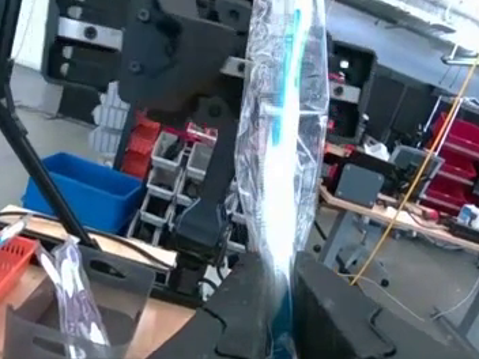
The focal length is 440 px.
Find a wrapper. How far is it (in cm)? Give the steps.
Pixel: (285, 112)
Endpoints: (235, 165), (319, 174)
Apparent size = √((319 − 235)² + (174 − 165)²) = 84 px
True size ≈ 2.1 cm
Distance from the camera = focal length × true size ÷ apparent size = 440 × 2.1 ÷ 84 = 11.0 cm
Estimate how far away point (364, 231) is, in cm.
367.6
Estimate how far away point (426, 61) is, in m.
5.11
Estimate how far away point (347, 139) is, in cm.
27.7
